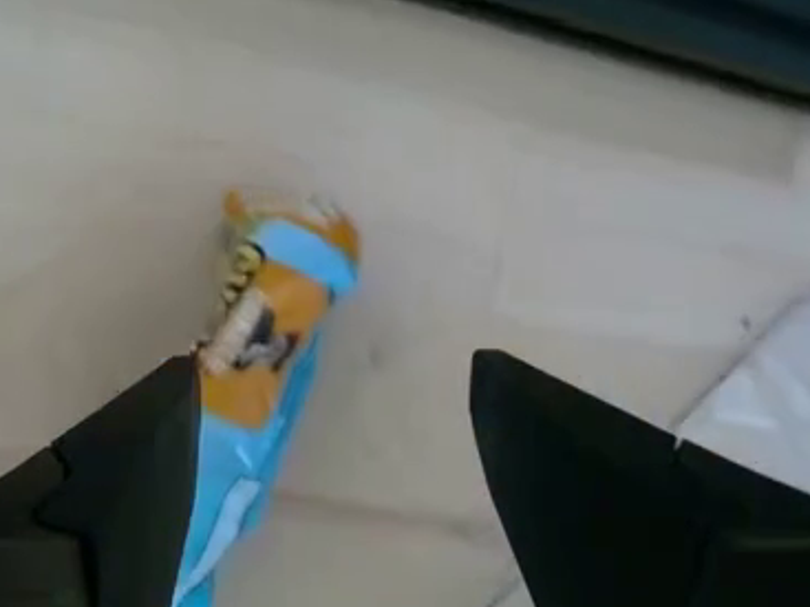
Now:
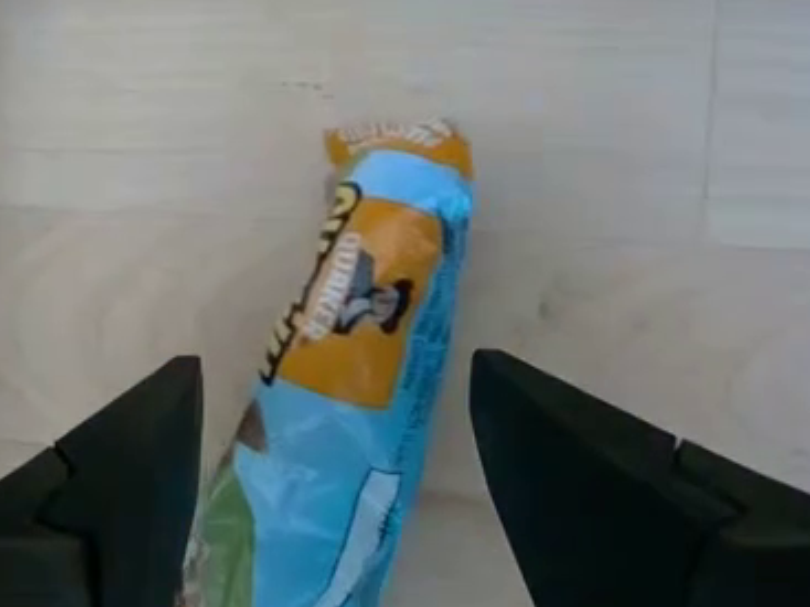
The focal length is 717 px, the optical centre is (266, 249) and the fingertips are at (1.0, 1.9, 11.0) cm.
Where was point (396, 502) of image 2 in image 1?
[254, 502]
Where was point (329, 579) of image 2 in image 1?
[196, 561]
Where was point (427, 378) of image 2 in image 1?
[292, 406]
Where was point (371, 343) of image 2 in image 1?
[261, 378]
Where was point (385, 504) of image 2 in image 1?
[245, 504]
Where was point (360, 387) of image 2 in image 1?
[246, 411]
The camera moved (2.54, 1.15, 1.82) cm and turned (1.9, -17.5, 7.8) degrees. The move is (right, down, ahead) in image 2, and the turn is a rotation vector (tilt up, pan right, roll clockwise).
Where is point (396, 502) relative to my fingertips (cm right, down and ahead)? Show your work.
Same point in image 1: (254, 502)
Lens distortion: small
Without the rotation = (254, 502) rotated by (-1.9, 17.5, -7.8) degrees = (519, 527)
Shift in x = 519 - 396 = 123 px
Pixels from centre = 519 - 266 = 253 px
Depth = (focal length * move right - pixels from centre * move ahead) / shift = (717 * 2.54 - 253 * 1.82) / 123 = (1821.18 - 460.46) / 123 = 1360.72 / 123 = 11.1 cm
Right of the camera = (x - centre x) * depth / focal length = (396 - 266) * 11.1 / 717 = 2.0 cm
Down from the camera = (y - centre y) * depth / focal length = (502 - 249) * 11.1 / 717 = 3.9 cm
From the fingertips = (right, down, depth) - fingertips = (2.0, 3.9, 11.1) - (1.0, 1.9, 11.0) = (1.0, 2.0, 0.1) cm
Would the fingertips close on that exact spot? no
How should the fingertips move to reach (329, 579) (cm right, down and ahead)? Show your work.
Same point in image 1: (196, 561)
Lens distortion: small
Without the rotation = (196, 561) rotated by (-1.9, 17.5, -7.8) degrees = (465, 590)
Shift in x = 465 - 329 = 136 px
Pixels from centre = 465 - 266 = 199 px
Depth = (focal length * move right - pixels from centre * move ahead) / shift = (717 * 2.54 - 199 * 1.82) / 136 = (1821.18 - 362.18) / 136 = 1459 / 136 = 10.7 cm
Right of the camera = (x - centre x) * depth / focal length = (329 - 266) * 10.7 / 717 = 0.9 cm
Down from the camera = (y - centre y) * depth / focal length = (579 - 249) * 10.7 / 717 = 4.9 cm
From the fingertips = (right, down, depth) - fingertips = (0.9, 4.9, 10.7) - (1.0, 1.9, 11.0) = (-0.1, 3.0, -0.3) cm
Would the fingertips close on that exact spot? no
